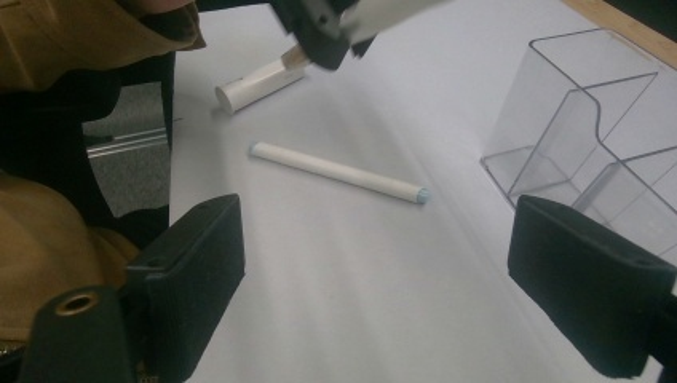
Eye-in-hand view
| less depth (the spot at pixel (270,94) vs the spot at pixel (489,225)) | spot at pixel (489,225) |
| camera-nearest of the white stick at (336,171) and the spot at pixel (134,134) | white stick at (336,171) |
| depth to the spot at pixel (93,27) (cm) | 24.6 |
